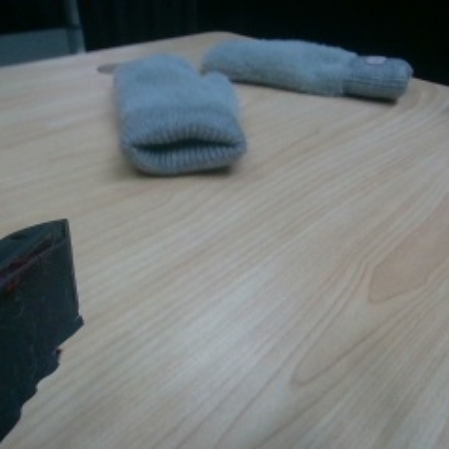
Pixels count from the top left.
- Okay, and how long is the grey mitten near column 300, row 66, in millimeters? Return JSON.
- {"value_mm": 206}
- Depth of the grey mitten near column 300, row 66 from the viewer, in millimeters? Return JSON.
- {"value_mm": 418}
